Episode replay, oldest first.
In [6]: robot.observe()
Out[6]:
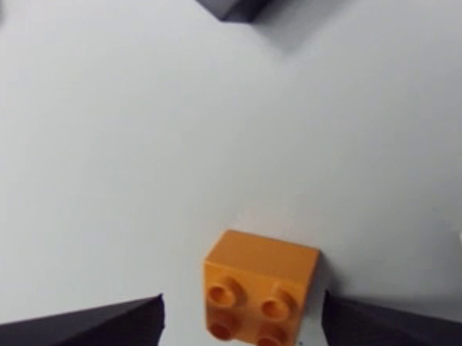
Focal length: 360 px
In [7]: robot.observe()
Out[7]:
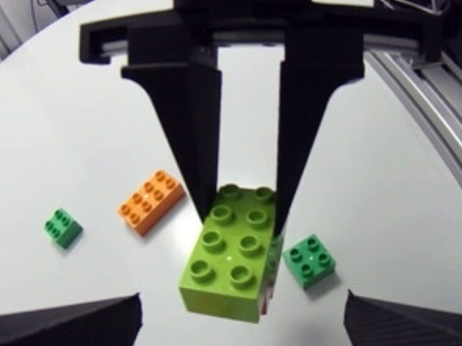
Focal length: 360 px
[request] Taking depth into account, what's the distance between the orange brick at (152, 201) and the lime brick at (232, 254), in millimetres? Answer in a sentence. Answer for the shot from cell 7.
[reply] They're about 207 millimetres apart.
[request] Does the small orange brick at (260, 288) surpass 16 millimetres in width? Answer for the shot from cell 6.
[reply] Yes
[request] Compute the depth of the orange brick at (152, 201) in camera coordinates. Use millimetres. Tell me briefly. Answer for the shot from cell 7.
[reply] Depth: 332 millimetres.
